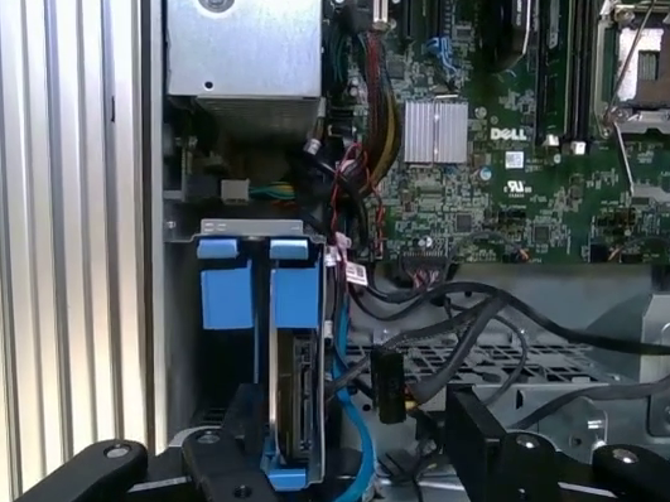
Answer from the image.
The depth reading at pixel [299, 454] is 0.229 meters.
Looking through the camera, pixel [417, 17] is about 0.344 meters away.
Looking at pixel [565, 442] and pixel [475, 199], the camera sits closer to pixel [565, 442].
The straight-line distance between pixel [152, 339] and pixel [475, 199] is 0.245 meters.
